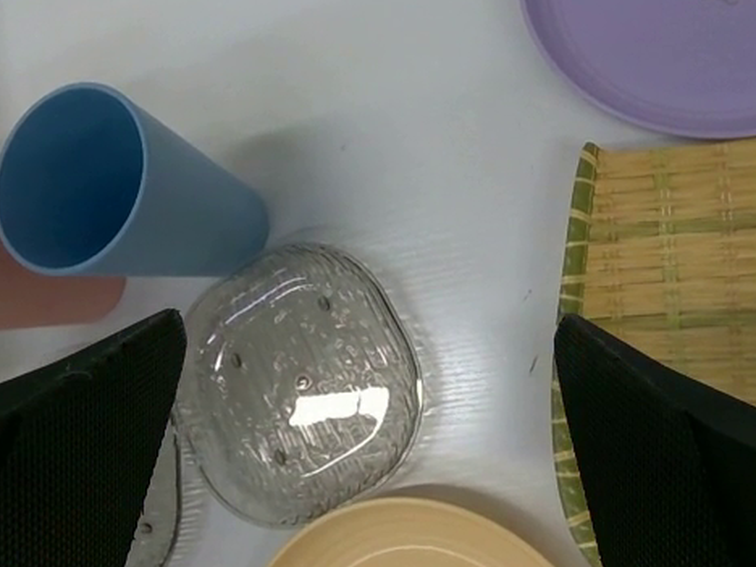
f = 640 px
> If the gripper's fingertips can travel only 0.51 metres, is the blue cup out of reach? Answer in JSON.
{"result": false}
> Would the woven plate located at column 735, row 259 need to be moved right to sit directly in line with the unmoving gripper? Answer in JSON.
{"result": false}
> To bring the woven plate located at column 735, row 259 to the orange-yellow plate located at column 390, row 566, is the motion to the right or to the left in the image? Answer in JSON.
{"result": "left"}
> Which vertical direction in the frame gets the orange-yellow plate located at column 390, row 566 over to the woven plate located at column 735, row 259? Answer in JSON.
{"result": "up"}
